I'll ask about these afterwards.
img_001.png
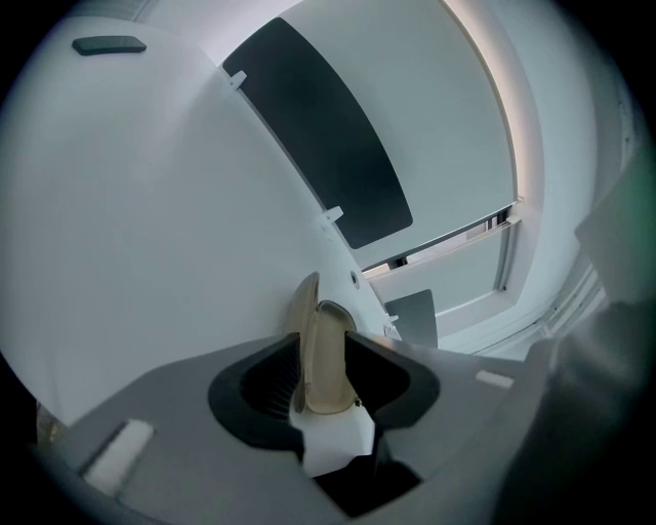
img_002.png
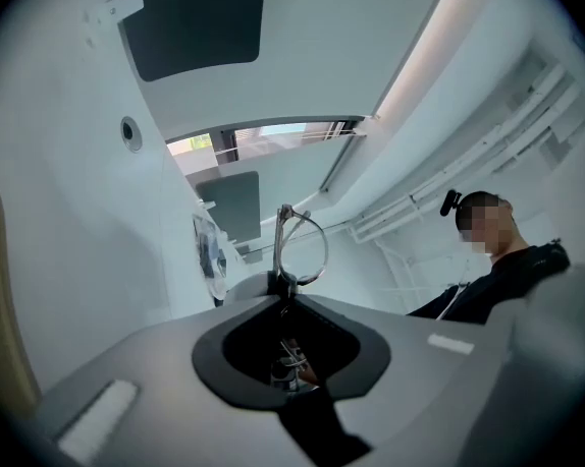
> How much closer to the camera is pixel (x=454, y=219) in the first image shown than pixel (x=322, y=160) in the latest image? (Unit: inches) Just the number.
13.8
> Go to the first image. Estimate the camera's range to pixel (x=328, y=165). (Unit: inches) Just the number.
16.1
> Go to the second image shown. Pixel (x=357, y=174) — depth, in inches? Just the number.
41.9
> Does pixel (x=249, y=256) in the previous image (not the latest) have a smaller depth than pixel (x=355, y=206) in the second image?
yes
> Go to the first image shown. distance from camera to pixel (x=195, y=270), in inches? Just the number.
4.9
